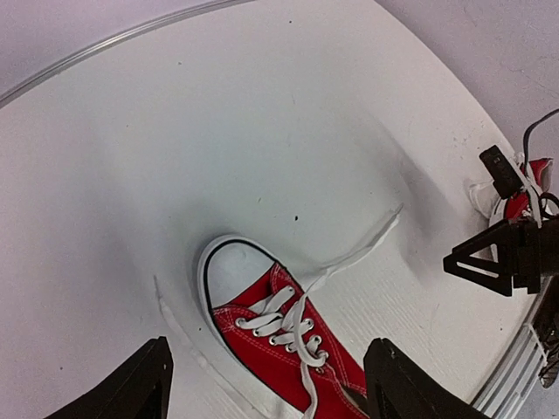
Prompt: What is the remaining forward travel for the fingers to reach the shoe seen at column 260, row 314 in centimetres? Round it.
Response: 11

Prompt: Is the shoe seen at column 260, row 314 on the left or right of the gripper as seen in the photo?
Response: left

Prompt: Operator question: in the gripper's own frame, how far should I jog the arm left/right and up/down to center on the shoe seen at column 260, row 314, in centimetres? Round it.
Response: left 1, down 10

